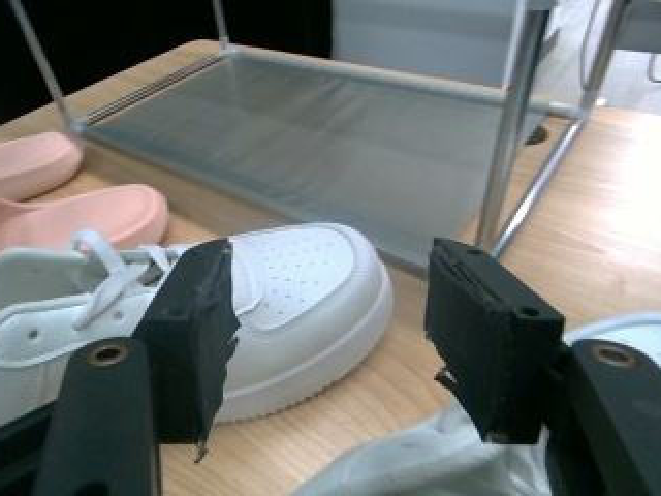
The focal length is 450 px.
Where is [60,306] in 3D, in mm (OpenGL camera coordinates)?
(-105, -23, -166)

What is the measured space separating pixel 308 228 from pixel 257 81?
0.364m

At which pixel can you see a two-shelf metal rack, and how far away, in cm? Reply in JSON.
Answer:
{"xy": [321, 135], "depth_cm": 44.8}

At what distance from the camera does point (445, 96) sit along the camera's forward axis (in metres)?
0.489

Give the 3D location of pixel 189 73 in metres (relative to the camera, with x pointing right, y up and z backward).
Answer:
(-0.194, 0.239, -0.597)

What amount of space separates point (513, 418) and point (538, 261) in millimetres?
255

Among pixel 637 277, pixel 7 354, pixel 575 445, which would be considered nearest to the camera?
pixel 575 445

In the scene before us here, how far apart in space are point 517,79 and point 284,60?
1.508 feet

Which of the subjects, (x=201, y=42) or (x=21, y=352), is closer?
(x=21, y=352)

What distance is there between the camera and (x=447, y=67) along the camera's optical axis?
1.582 metres

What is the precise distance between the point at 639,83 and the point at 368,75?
1805 millimetres

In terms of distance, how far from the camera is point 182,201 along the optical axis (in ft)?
1.267

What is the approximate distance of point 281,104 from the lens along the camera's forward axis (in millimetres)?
504

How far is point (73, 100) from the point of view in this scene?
1.876 ft

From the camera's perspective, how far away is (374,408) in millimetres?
238

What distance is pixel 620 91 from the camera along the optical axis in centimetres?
182.4

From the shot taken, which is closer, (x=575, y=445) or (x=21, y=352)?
(x=575, y=445)

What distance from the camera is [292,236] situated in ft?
0.834
